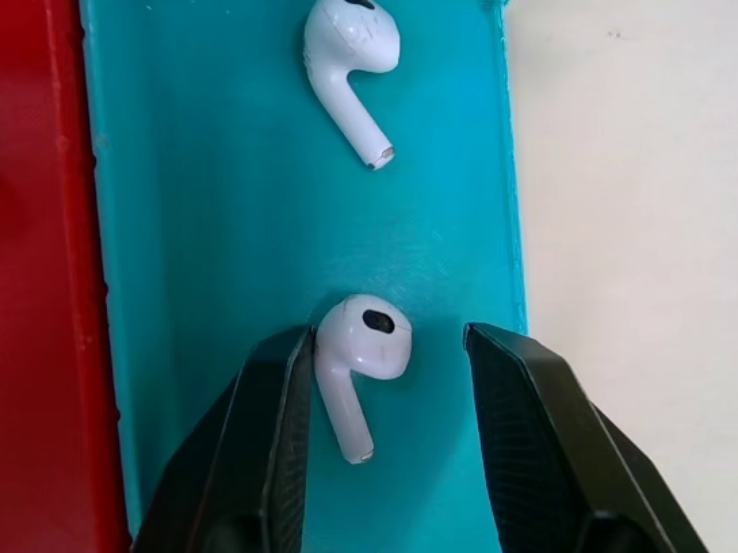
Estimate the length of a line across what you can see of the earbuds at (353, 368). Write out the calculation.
Actual size ≈ 2.6 cm
Edges: (332, 425), (381, 299)
Apparent size = sqrt((381 - 332)^2 + (425 - 299)^2) = 135 px
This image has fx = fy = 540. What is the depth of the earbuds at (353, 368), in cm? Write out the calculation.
Depth = focal length * actual size / apparent size = 540 * 2.6 / 135 = 10.4 cm
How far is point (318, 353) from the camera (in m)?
0.10
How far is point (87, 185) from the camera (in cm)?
7.5
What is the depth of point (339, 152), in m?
0.11
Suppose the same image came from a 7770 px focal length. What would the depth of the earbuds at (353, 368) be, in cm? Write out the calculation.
Depth = focal length * actual size / apparent size = 7770 * 2.6 / 135 = 149.6 cm
